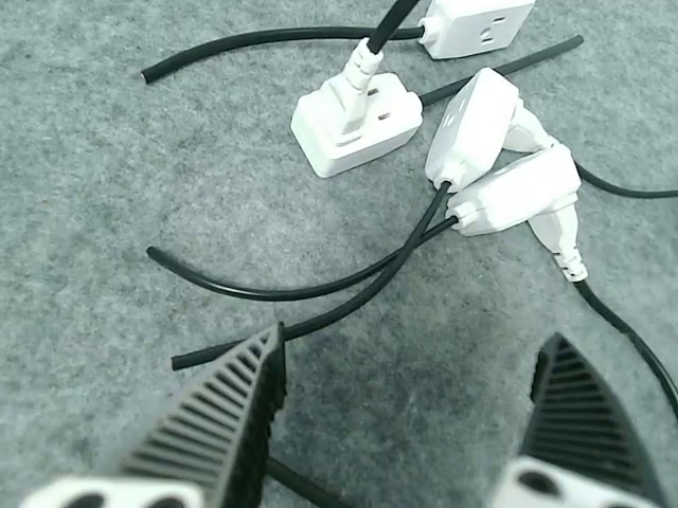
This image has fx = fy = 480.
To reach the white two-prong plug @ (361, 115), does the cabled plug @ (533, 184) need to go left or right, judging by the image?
Left

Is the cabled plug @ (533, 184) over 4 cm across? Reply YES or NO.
NO

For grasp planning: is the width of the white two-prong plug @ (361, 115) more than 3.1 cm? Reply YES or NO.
YES

